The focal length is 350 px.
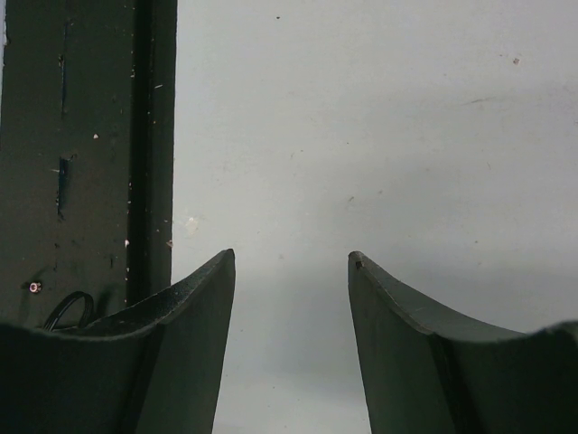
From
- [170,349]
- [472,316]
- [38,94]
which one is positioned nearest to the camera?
[170,349]

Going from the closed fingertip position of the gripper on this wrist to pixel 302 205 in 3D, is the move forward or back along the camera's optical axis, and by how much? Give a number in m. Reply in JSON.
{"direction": "forward", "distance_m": 0.105}

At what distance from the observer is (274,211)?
25.8cm

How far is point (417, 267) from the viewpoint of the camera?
0.786ft

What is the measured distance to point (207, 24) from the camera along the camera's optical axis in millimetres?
276

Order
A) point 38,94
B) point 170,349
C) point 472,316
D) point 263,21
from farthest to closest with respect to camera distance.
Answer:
point 38,94
point 263,21
point 472,316
point 170,349

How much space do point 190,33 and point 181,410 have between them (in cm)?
28.0

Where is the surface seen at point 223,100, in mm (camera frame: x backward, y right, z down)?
(-269, -53, -90)

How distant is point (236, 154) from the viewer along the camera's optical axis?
0.870 ft

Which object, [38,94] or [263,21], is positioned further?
[38,94]

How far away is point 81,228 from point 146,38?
163mm

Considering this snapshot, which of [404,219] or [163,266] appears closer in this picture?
[404,219]

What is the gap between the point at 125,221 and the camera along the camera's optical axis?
0.896ft

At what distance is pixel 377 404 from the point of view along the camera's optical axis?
96 millimetres

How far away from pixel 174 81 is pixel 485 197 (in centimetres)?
24.8

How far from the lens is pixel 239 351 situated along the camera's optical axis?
0.836ft

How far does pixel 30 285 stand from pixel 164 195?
12.7cm

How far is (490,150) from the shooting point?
9.32 inches

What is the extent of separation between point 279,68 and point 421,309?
0.748 ft

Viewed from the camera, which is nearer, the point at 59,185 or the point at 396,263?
the point at 396,263

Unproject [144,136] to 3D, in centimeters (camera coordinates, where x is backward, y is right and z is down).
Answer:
(-28.8, -12.2, -6.8)

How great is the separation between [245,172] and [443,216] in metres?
0.144

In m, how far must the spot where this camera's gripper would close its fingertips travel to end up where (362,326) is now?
0.045

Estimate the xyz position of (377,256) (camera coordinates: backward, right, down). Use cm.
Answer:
(-24.4, 5.8, 2.6)

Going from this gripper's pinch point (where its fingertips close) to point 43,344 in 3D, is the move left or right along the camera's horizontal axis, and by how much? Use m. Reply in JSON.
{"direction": "left", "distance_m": 0.028}

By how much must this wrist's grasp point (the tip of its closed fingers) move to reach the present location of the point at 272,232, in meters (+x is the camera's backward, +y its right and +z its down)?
(-0.107, -0.014, -0.007)

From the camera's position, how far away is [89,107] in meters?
0.282
